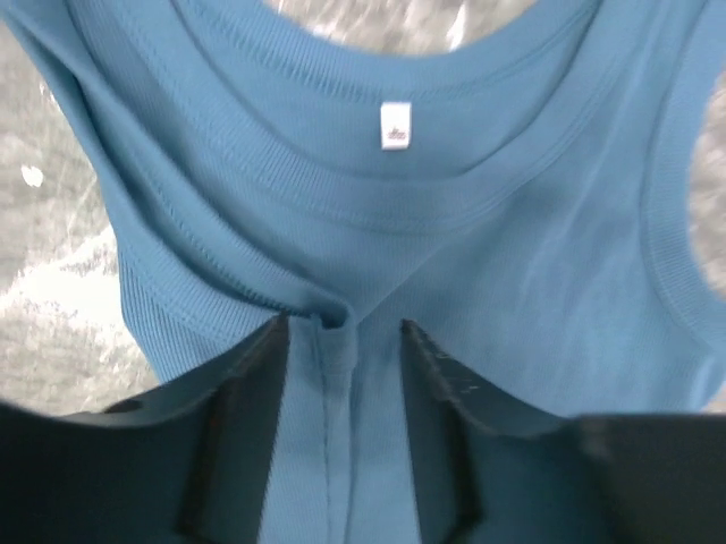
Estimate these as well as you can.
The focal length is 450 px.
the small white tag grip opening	1.1 cm.
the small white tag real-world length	1.8 cm.
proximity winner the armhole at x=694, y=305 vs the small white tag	The small white tag.
